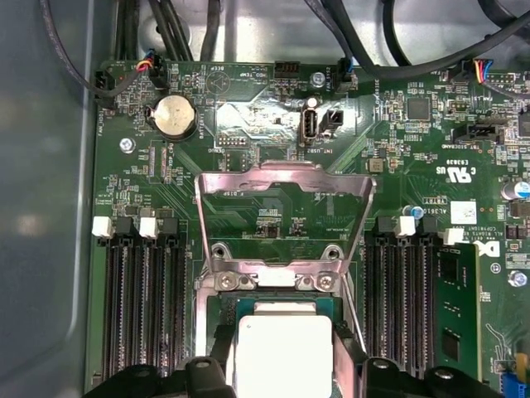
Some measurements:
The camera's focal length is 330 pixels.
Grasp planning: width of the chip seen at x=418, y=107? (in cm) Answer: 1.2 cm
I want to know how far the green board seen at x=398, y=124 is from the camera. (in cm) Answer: 16.7 cm
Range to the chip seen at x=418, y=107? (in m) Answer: 0.167 m
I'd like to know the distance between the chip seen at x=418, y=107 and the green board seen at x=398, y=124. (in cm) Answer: 1.4 cm
